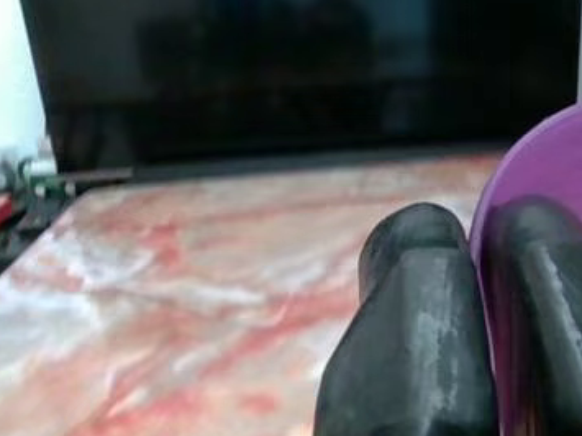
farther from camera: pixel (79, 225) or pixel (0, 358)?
pixel (79, 225)
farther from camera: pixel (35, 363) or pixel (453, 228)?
pixel (35, 363)
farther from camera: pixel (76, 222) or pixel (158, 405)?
pixel (76, 222)
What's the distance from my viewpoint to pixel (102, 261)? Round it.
~26 in
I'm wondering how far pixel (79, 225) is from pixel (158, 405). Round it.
~16 in
